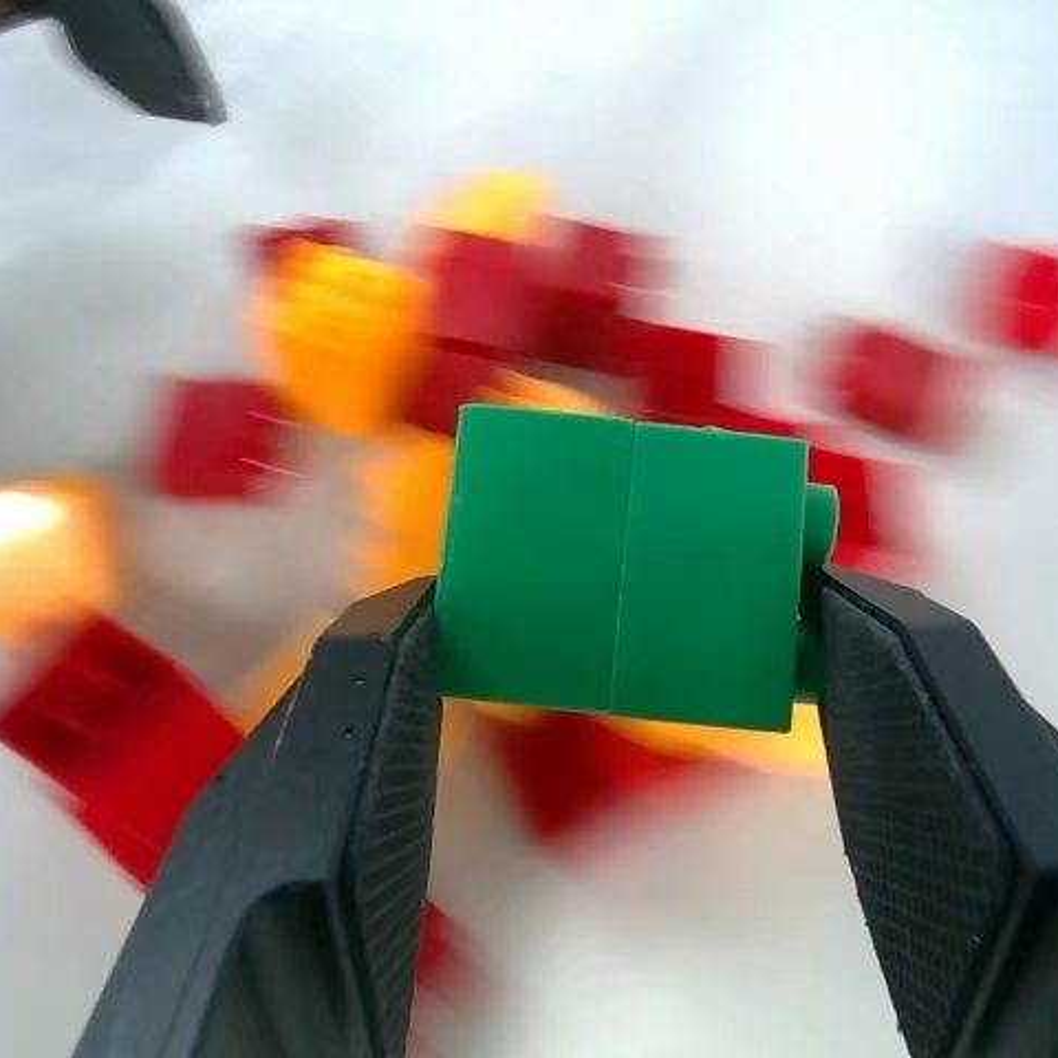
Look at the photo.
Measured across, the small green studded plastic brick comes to 38 mm.
